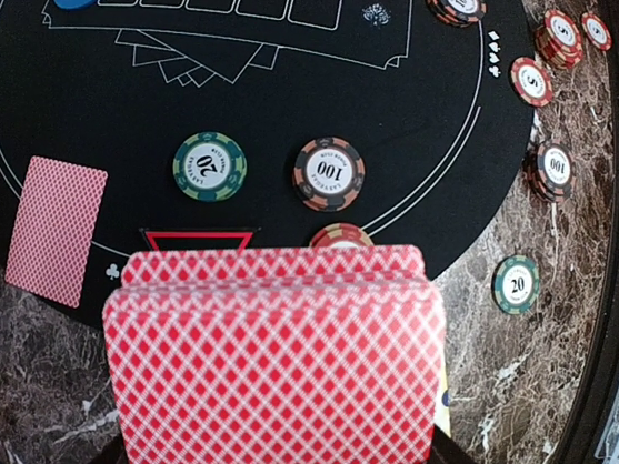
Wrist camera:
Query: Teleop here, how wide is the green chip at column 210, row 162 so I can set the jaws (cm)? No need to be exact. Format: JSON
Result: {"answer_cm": 4}
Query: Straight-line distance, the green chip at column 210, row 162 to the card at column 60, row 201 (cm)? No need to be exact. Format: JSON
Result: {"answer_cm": 10}
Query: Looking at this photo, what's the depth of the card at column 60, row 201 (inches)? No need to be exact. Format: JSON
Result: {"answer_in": 9}
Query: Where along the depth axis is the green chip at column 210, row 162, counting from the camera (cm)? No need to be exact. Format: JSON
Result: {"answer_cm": 21}
